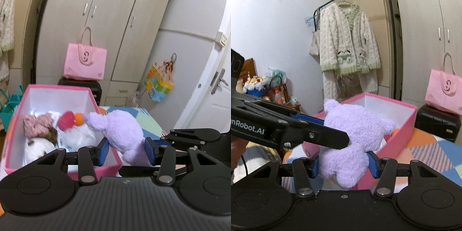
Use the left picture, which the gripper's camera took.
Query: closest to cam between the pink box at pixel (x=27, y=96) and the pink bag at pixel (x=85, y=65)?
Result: pink box
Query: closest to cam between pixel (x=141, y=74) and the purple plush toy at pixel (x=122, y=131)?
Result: purple plush toy at pixel (x=122, y=131)
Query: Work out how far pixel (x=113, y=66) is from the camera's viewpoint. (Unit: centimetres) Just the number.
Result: 115.9
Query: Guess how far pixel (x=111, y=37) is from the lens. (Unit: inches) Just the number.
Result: 38.2
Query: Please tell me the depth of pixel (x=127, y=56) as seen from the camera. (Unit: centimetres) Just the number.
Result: 114.4
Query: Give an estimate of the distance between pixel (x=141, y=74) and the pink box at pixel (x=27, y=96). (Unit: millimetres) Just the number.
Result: 1218
